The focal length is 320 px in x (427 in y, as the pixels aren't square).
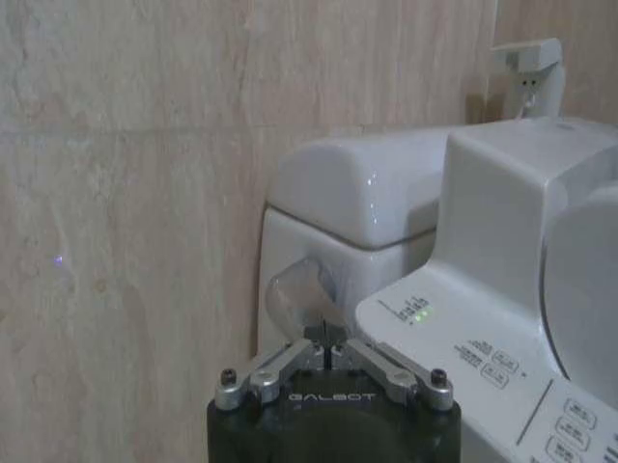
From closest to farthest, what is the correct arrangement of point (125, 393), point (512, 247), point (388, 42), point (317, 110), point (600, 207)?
point (600, 207)
point (512, 247)
point (125, 393)
point (317, 110)
point (388, 42)

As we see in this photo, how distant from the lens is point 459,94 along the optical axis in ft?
2.228

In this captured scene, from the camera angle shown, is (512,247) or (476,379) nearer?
(476,379)

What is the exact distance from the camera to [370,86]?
0.479 meters

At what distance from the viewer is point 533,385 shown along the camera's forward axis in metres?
0.166

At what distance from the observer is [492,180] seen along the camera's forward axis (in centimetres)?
20.6

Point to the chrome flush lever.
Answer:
(297, 288)

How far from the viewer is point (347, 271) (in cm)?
27.4

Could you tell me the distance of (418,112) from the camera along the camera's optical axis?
58.1 cm

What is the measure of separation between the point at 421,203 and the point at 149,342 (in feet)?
0.912

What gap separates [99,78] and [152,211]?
9.0cm

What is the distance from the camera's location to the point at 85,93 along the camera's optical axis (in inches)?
9.77

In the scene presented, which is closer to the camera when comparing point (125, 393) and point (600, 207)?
point (600, 207)

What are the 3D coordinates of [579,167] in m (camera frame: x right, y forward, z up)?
(0.180, 0.209, 0.035)

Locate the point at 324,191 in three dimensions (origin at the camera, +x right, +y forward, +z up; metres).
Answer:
(0.013, 0.297, 0.032)

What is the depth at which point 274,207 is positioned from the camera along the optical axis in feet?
1.195

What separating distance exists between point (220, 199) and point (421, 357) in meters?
0.240

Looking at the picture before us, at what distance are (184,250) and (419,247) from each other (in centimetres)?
23.0
